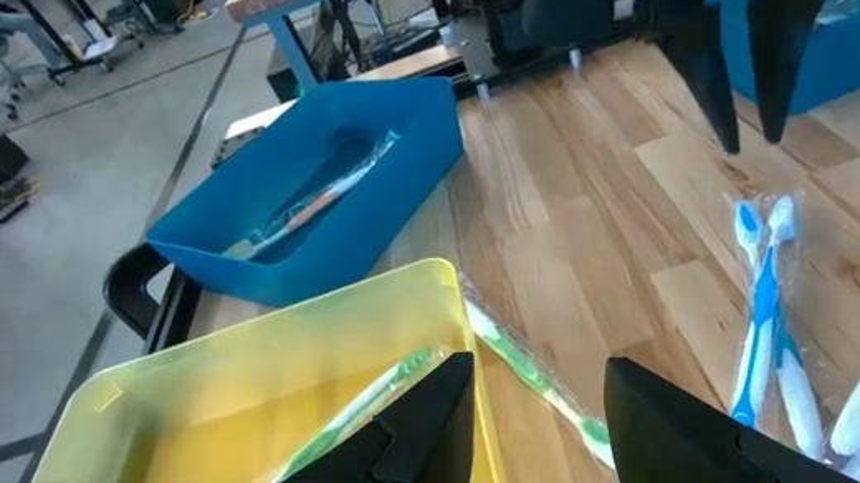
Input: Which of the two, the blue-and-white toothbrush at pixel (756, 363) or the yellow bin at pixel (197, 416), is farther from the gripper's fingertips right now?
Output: The yellow bin.
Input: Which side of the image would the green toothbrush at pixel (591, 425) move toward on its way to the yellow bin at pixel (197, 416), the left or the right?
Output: Left.
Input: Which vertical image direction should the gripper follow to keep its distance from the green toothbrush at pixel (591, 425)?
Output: Up.
